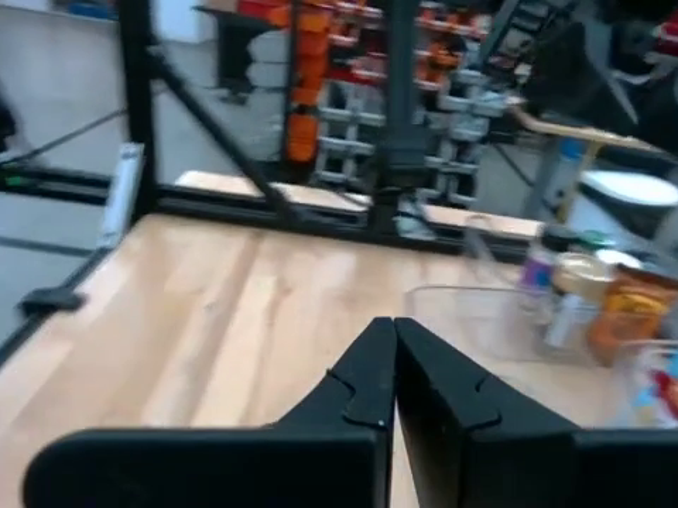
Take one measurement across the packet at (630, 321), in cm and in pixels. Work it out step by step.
Actual size ≈ 11.3 cm
Endpoints: (612, 361), (652, 273)
Size in pixels = √((652 - 612)² + (361 - 273)²) = 97 px
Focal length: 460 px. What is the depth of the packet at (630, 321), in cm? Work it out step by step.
Depth = focal length · actual size / size in pixels = 460 · 11.3 / 97 = 53.6 cm
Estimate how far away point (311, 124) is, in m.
2.608
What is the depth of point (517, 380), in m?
0.494
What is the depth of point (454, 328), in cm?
55.8
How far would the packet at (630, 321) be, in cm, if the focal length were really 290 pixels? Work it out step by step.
Depth = focal length · actual size / size in pixels = 290 · 11.3 / 97 = 33.8 cm
